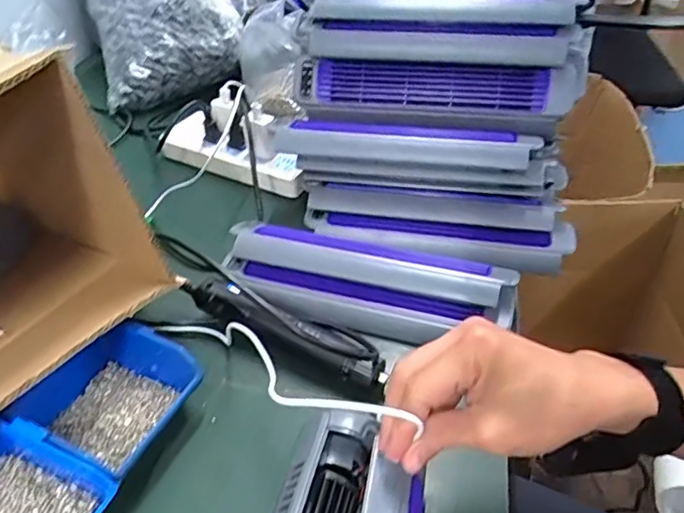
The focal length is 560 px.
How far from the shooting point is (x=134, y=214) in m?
0.472

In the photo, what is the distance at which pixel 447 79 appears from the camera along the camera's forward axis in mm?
602

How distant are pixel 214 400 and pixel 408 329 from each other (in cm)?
19.2

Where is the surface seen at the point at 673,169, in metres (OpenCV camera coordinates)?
(0.991, -0.260, 1.656)

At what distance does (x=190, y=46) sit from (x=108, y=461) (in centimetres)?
65.1

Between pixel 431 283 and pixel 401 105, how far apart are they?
0.674 ft

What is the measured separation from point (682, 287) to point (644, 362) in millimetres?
1041

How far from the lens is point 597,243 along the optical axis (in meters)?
1.155

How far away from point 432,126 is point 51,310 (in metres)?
0.430

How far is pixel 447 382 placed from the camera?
324mm

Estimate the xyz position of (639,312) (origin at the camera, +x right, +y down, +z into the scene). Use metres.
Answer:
(0.685, 0.129, 1.282)

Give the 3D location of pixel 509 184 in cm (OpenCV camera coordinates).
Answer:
(18.4, -7.9, 61.0)

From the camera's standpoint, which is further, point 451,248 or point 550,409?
point 451,248

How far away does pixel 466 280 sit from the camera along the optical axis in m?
0.542

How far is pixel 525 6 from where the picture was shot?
1.950ft

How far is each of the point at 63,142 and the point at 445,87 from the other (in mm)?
381

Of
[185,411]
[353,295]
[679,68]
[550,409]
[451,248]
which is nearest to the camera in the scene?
[550,409]

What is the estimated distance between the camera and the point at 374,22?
60.7 cm

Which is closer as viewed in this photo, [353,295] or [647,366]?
[647,366]

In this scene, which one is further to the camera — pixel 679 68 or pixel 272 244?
pixel 679 68

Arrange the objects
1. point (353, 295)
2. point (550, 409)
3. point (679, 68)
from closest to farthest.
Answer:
1. point (550, 409)
2. point (353, 295)
3. point (679, 68)

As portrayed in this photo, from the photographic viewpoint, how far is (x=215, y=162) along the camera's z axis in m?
0.753

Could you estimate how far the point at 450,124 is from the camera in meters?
0.616
